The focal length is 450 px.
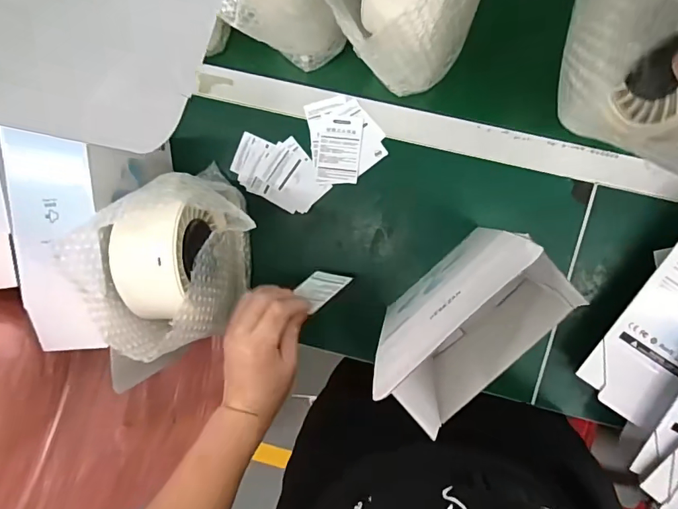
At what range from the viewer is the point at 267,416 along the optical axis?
17.85 inches

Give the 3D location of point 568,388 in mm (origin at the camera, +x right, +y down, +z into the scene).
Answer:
(301, 175, 568)

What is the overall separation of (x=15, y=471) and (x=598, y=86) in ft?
2.409

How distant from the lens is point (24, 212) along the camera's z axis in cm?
48.7

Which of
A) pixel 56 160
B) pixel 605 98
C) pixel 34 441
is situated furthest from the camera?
pixel 34 441

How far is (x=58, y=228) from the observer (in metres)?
0.487

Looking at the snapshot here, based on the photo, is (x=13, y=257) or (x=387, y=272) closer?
(x=13, y=257)

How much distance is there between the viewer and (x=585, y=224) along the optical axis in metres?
0.548

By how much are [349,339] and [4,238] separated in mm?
415

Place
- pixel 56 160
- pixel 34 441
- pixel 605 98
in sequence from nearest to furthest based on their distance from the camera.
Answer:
1. pixel 605 98
2. pixel 56 160
3. pixel 34 441

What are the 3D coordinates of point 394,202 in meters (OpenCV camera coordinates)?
(0.075, -0.068, 0.587)

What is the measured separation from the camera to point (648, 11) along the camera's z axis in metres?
0.372

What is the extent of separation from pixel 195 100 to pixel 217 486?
45.2cm

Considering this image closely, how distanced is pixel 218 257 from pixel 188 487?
23.2 cm

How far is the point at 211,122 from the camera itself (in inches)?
23.85

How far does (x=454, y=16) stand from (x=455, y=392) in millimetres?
374

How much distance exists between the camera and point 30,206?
484mm

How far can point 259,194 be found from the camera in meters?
0.609

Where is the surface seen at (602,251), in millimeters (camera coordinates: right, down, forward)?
(336, -3, 551)

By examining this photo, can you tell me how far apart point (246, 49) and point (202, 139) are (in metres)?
0.141

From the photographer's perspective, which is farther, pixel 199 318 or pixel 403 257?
pixel 403 257

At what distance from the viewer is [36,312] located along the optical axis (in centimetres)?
49.7
